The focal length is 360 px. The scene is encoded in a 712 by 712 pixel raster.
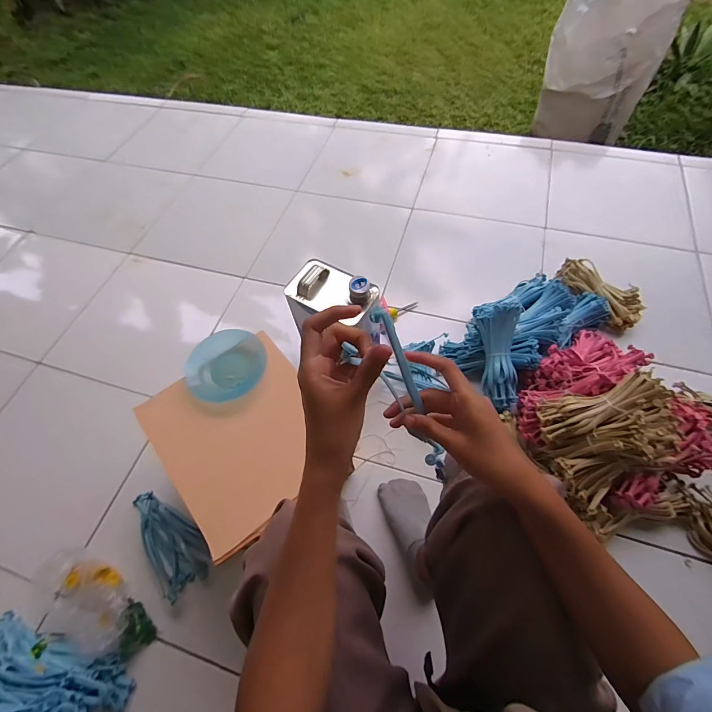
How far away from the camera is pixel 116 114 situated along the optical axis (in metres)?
1.511

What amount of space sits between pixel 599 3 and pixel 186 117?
5.005 ft

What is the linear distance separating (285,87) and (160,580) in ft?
7.239

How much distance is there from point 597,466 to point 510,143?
3.587ft

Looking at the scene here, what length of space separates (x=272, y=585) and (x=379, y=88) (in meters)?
2.213

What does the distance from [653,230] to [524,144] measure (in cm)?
56.6

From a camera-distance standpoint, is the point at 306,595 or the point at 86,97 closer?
the point at 306,595

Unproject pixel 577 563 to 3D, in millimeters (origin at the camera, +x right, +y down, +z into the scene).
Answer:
(174, 163, 283)

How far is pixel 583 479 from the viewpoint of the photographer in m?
0.624

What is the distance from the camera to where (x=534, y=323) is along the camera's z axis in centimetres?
77.8

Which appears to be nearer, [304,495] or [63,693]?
[304,495]

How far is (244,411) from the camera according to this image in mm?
576

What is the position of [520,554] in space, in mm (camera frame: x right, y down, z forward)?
(141, 171, 309)

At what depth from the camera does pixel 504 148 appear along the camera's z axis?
46.78 inches

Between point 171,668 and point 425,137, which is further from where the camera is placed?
point 425,137

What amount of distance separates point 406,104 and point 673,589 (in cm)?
204.6

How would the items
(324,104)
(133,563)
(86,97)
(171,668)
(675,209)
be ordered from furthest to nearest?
(324,104) > (86,97) > (675,209) > (133,563) > (171,668)

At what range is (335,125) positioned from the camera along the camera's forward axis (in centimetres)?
132.7

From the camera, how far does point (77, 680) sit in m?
0.542

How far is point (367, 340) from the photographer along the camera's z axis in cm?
28.0

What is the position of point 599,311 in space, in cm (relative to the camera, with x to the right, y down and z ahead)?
(54.5, -10.0, 80.5)

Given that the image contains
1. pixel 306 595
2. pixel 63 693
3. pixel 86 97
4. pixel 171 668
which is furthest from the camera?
pixel 86 97

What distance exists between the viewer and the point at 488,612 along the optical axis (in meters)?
0.324
